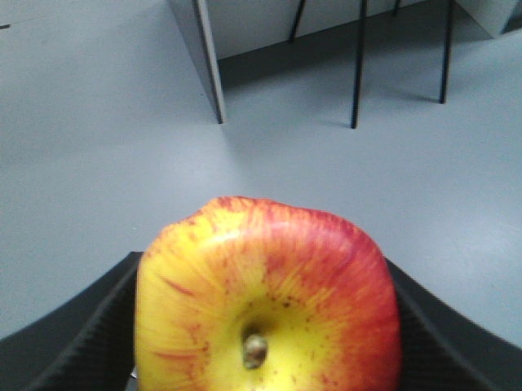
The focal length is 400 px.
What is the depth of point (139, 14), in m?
1.832
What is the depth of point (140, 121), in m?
1.514
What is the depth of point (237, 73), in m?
1.636
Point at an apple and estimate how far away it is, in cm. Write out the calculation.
Pixel: (269, 302)
Opposite edges: (136, 293), (395, 293)
Size in pixels = 395 - 136 = 259 px
Physical size ≈ 5.7 cm
Depth = focal length * physical size / size in pixels = 400 * 5.7 / 259 = 8.8 cm
